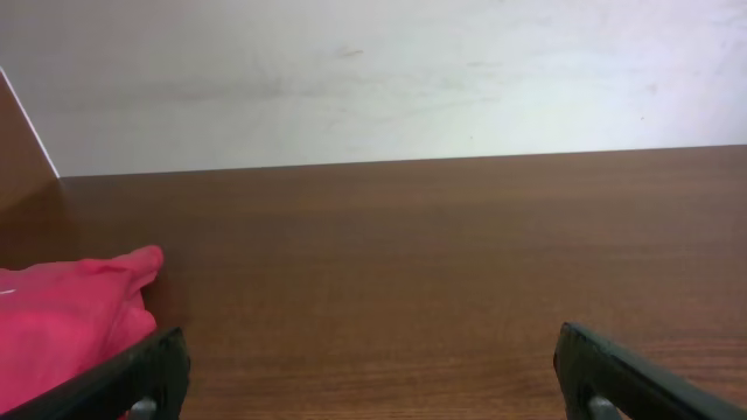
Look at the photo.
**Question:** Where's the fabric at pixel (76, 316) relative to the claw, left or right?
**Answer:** left

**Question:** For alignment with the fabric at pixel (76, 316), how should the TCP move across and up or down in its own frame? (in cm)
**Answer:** left: 21.5, down: 11.5

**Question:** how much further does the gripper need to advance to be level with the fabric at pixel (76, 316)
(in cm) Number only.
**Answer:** 13.8

